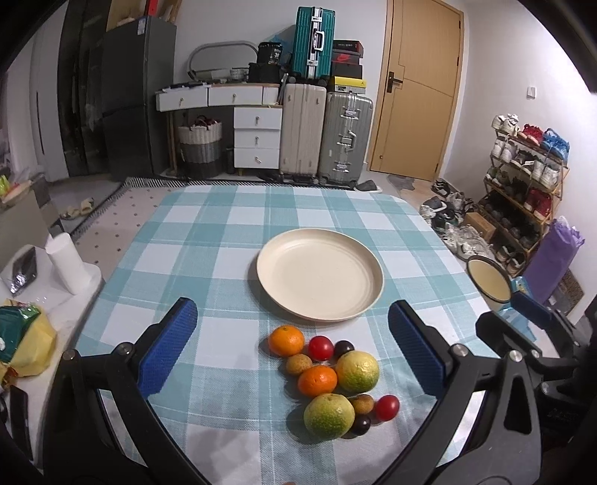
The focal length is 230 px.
The Euclidean distance from the checked tablecloth at column 209, row 238 to the cream plate at column 320, row 274 measures 20.8 cm.
The checked tablecloth at column 209, row 238 has a depth from the camera of 40.0 cm.
Taking the surface at column 185, row 134 as the reference, the surface at column 404, row 127 is farther away by 38.1 cm.
